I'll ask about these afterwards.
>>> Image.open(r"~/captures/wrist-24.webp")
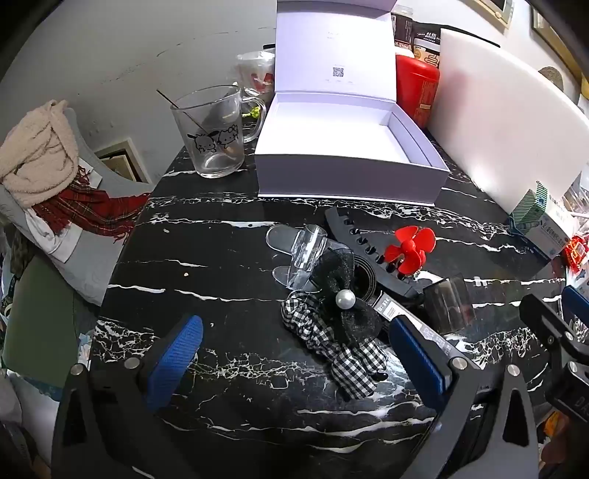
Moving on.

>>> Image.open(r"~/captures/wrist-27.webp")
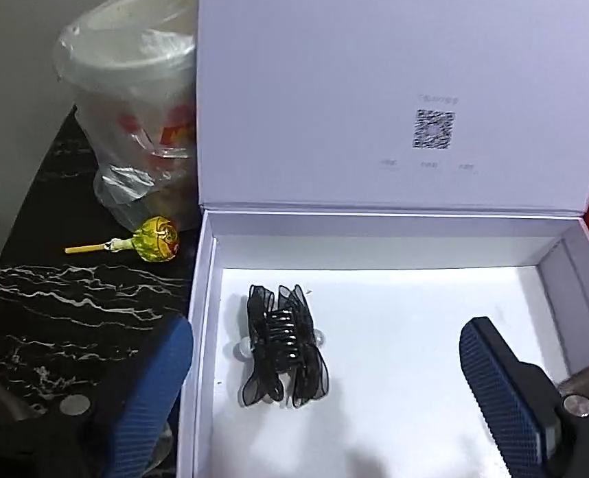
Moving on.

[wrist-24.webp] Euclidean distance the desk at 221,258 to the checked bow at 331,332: 5.0 inches
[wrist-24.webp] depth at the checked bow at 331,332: 5.7 inches
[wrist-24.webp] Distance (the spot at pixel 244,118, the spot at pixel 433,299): 17.3 inches
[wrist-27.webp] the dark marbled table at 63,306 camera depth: 9.3 inches
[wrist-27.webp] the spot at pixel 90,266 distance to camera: 10.0 inches
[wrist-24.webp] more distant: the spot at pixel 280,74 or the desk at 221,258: the spot at pixel 280,74
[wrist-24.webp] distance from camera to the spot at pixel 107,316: 6.8 inches
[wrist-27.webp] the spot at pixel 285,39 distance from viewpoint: 6.7 inches
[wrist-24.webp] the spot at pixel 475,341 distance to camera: 6.1 inches
